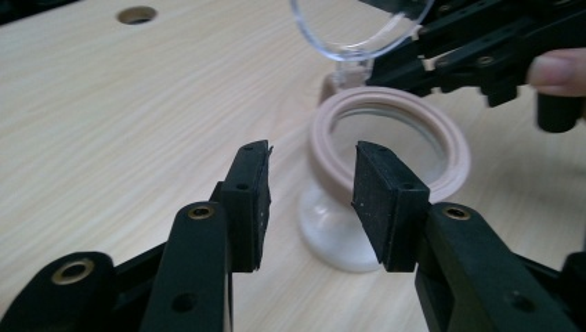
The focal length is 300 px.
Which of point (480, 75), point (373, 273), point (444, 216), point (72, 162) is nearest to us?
point (444, 216)

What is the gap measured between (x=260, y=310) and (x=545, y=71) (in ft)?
0.702

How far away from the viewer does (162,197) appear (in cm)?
22.6

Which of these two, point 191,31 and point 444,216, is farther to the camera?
point 191,31

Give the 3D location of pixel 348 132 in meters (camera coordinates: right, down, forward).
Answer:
(0.033, -0.019, 0.170)

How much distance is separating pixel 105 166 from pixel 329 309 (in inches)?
7.93

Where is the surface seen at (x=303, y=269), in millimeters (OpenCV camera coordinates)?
(8, 69, 199)

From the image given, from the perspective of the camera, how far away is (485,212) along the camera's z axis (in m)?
0.236

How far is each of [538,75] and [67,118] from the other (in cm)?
35.8

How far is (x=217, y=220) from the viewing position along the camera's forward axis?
0.068 metres

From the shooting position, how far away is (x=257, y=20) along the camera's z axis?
1.298 feet

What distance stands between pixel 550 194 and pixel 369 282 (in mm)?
185

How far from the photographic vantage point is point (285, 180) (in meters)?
0.242

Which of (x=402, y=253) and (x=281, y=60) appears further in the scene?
(x=281, y=60)

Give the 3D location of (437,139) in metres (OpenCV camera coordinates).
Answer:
(0.078, -0.014, 0.160)

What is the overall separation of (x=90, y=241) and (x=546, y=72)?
0.981 feet

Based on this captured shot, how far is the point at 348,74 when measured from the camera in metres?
0.170

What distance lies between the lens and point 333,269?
20.0 centimetres

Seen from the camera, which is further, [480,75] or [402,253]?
[480,75]

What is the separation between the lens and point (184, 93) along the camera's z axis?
0.978 ft

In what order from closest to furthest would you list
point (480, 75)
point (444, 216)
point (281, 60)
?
point (444, 216), point (480, 75), point (281, 60)

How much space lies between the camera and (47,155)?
242mm

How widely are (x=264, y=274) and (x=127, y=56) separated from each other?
0.942 feet
